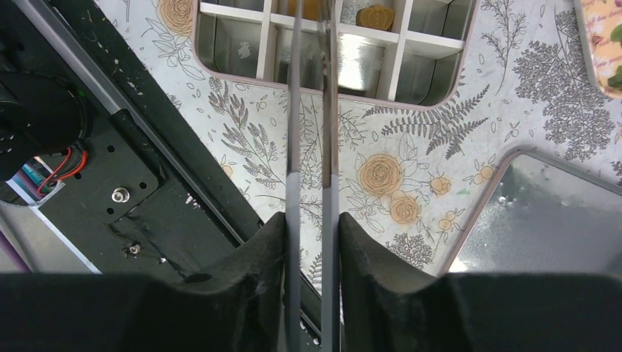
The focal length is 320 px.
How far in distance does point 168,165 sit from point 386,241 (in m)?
0.215

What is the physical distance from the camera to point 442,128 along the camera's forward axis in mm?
279

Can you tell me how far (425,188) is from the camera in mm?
292

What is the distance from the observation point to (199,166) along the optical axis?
0.291m

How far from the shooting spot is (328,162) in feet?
0.446

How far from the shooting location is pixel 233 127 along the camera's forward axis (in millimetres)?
276

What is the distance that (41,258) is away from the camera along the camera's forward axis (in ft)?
0.987

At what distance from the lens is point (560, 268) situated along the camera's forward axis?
31.5 centimetres

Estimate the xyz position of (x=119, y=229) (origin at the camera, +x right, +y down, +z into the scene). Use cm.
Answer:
(-18.1, 4.6, 29.3)

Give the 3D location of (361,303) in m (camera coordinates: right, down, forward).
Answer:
(0.010, 0.027, 0.068)

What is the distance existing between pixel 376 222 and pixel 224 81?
0.609 feet

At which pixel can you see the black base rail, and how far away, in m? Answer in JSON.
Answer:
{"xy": [147, 147], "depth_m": 0.279}

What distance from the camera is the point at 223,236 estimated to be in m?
0.300

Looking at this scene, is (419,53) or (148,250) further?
(148,250)

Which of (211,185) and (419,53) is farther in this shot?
(211,185)

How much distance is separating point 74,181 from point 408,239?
309 mm

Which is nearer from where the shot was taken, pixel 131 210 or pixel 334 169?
pixel 334 169

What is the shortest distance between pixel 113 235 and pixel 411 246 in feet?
0.925
